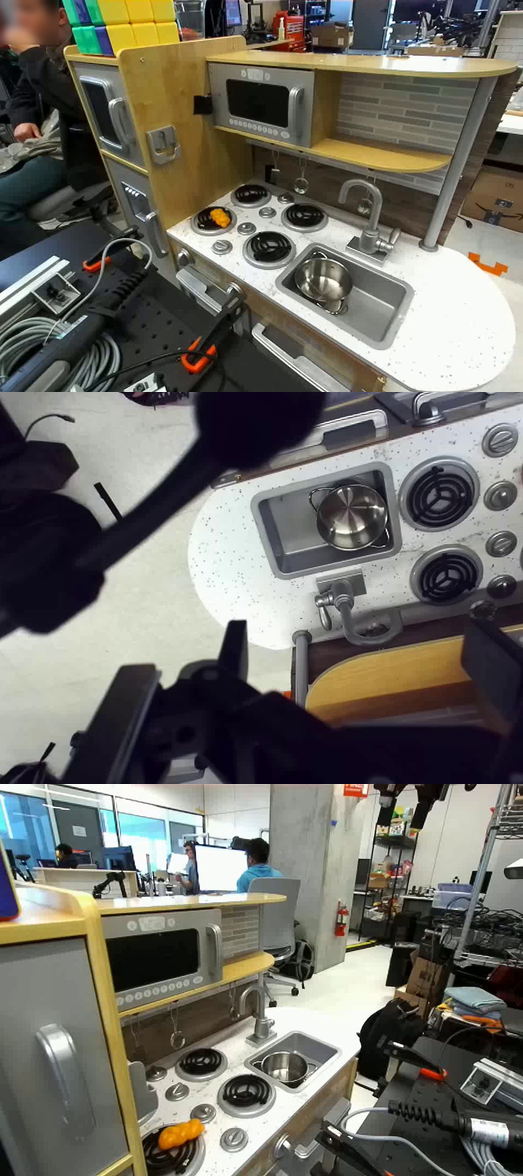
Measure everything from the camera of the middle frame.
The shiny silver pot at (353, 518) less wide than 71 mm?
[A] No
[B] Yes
[A] No

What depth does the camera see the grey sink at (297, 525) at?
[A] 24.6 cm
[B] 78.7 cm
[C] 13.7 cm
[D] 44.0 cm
[B] 78.7 cm

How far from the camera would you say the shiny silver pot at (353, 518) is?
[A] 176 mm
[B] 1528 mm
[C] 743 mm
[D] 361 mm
[C] 743 mm

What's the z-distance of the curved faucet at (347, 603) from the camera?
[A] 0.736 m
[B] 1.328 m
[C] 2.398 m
[A] 0.736 m

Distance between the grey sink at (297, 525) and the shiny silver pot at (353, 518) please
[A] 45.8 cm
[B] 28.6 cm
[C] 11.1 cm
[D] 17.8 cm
[C] 11.1 cm

